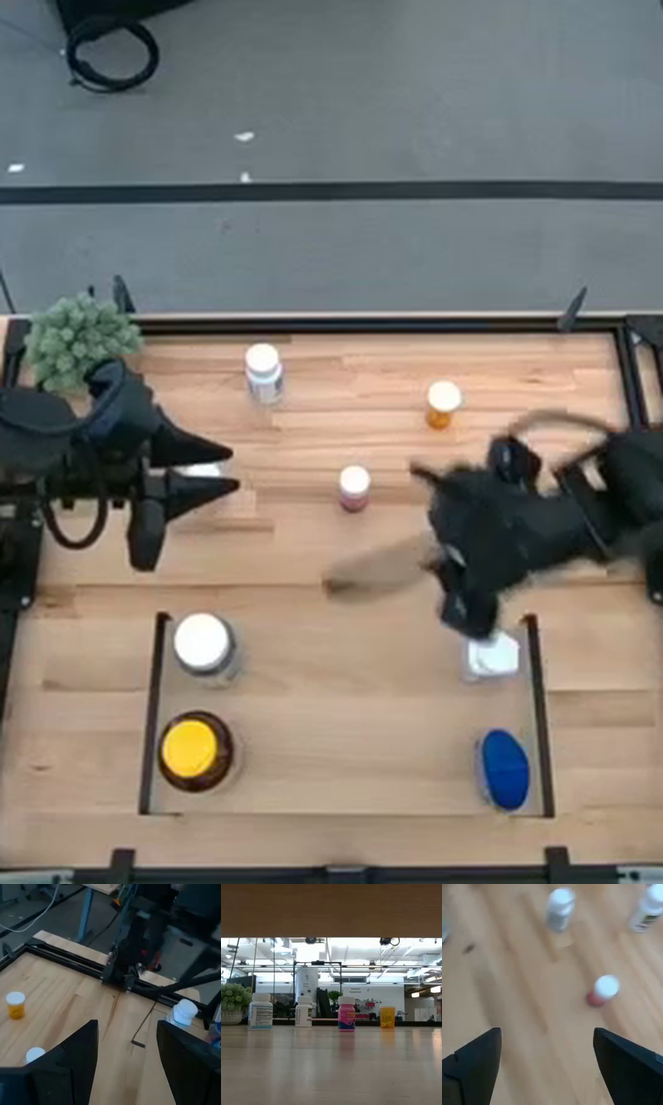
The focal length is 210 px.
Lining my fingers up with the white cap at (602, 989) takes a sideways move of 0.111 m to the right.
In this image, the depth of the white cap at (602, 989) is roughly 0.350 m.
